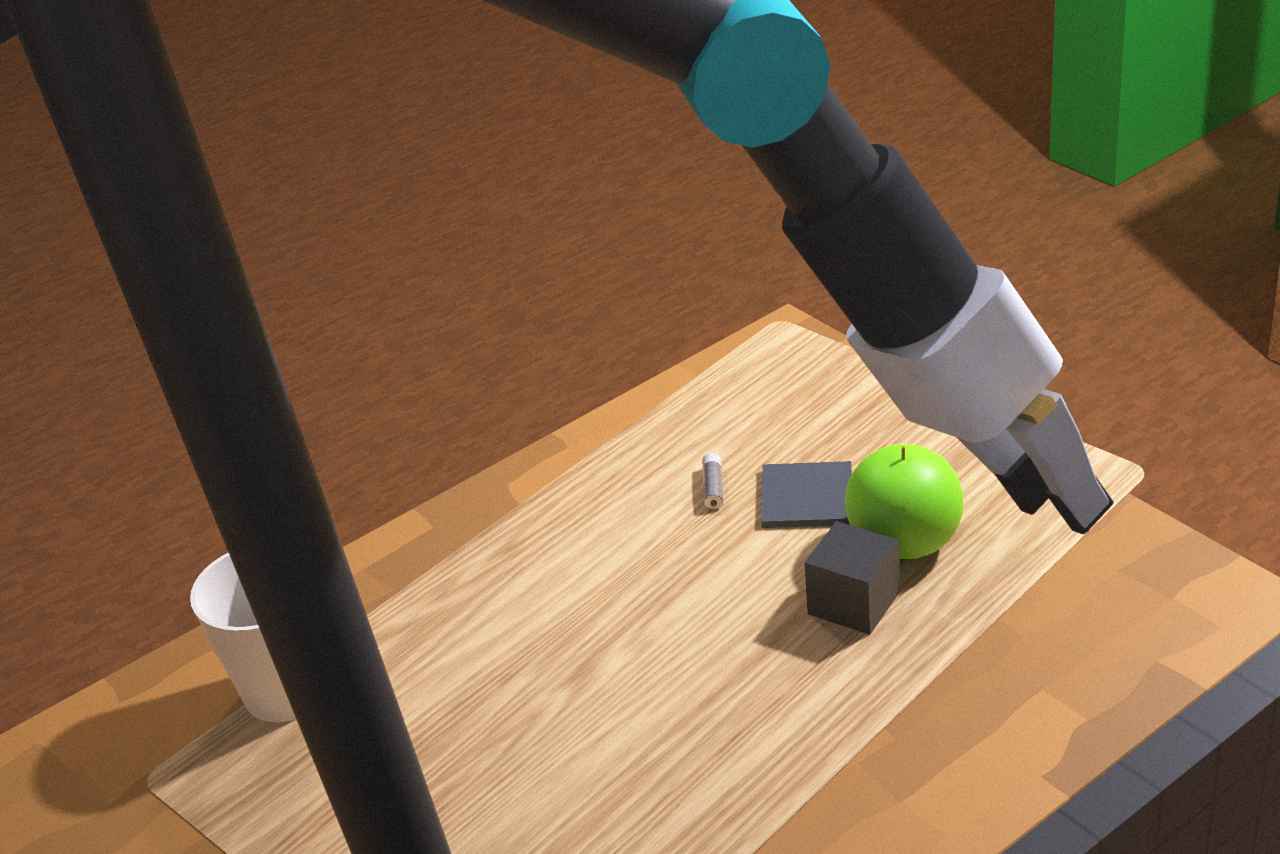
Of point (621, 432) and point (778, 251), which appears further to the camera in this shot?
point (778, 251)

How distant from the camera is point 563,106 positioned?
11.249 feet

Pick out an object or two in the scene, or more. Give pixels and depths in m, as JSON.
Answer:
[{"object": "cube", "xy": [852, 577], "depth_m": 1.193}, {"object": "tile", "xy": [804, 494], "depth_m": 1.329}]

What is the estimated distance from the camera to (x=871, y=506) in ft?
4.04

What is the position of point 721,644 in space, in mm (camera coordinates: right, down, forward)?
(54, 145, 1222)

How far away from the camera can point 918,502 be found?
122.3 centimetres

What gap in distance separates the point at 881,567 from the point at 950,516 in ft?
0.23

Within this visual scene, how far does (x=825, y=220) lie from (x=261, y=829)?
0.61m

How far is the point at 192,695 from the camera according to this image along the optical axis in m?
1.24

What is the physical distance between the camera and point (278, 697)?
46.75 inches

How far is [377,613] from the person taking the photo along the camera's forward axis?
1282 mm

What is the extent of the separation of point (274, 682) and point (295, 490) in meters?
0.52

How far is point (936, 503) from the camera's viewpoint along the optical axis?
1226 mm

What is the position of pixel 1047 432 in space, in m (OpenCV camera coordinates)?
(0.170, 0.002, 0.762)

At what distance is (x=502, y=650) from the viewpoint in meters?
1.24

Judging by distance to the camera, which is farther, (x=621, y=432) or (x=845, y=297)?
(x=621, y=432)

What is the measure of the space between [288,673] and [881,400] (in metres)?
0.77

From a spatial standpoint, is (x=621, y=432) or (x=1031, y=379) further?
(x=621, y=432)
